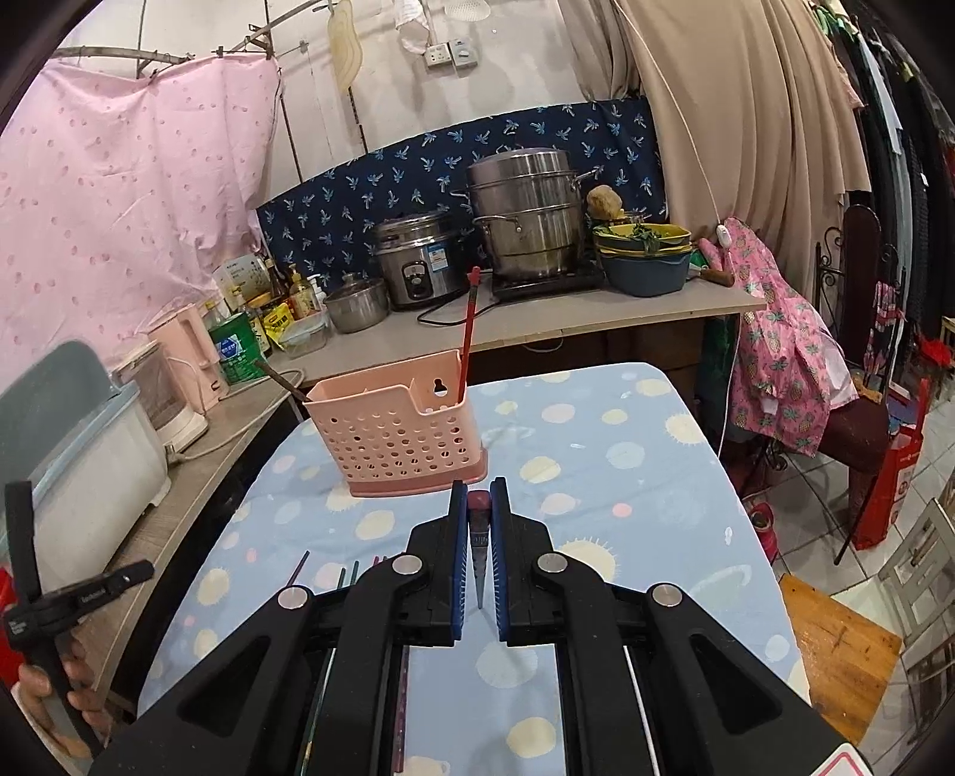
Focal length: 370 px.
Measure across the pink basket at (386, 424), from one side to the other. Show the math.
Physical size: about 15.9 cm
Edge pixels: (381, 366), (410, 494)
Size in pixels = sqrt((410 - 381)^2 + (494 - 366)^2) = 131 px
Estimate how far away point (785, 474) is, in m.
1.014
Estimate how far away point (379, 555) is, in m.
0.364
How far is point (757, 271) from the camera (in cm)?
73.4
